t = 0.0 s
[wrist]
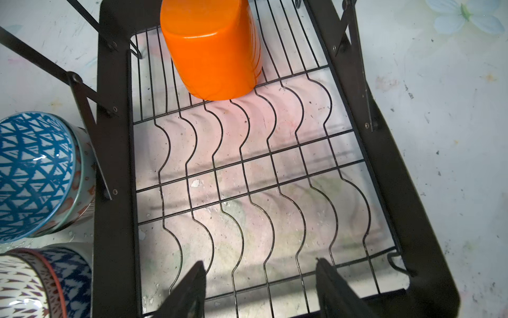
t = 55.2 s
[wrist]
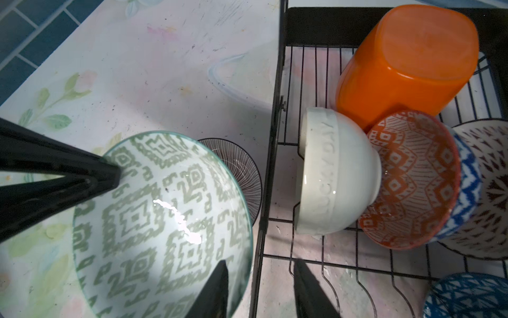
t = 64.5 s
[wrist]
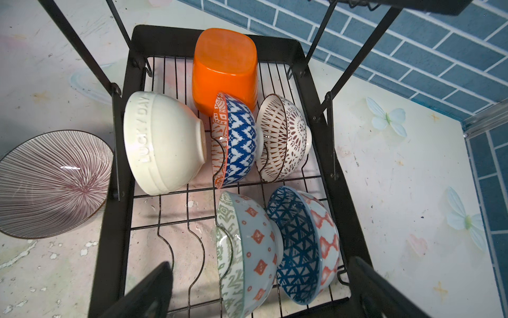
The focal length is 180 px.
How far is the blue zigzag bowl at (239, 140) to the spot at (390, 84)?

48.7 cm.

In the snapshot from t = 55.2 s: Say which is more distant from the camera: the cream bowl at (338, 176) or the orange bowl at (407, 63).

The orange bowl.

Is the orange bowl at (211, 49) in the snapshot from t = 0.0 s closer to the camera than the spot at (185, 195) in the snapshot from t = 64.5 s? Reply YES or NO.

YES.

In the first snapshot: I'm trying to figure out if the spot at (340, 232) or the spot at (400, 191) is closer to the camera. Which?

The spot at (400, 191).

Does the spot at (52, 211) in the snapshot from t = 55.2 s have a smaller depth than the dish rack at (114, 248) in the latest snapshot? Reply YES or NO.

YES.

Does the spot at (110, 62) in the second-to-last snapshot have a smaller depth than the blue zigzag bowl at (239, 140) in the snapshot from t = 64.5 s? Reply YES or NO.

NO.

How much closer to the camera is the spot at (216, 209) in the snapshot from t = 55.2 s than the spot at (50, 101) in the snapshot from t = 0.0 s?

16.4 cm.

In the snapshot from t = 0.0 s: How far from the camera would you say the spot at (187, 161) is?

23.4 cm.

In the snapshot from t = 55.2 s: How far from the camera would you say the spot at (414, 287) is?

19.9 cm.

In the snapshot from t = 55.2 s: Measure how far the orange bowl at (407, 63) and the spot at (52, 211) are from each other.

27.2 cm.

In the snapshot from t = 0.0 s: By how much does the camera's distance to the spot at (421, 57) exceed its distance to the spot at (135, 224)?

4.6 cm.

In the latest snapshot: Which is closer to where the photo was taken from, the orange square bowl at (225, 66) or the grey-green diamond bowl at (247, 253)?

The grey-green diamond bowl.

